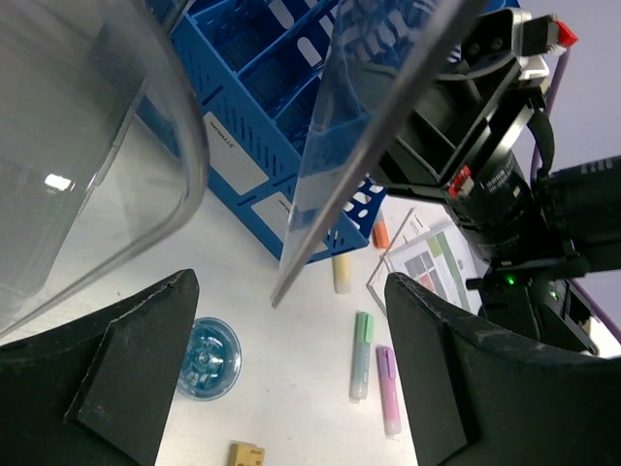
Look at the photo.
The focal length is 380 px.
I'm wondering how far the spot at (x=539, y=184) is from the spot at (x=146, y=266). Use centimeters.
33 centimeters.
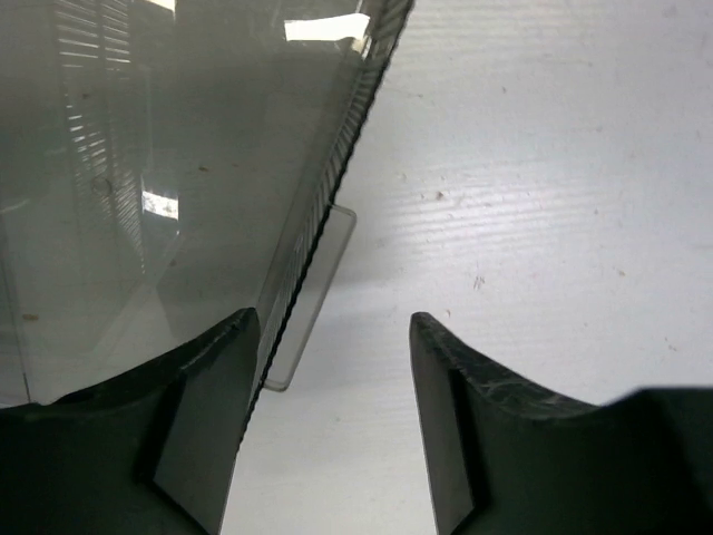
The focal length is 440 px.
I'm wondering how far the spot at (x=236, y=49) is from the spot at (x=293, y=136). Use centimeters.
4 centimeters.
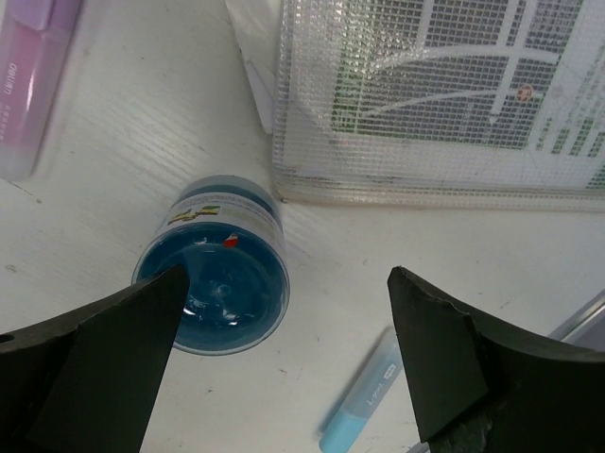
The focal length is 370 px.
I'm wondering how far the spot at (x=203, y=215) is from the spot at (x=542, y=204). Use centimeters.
20 centimeters.
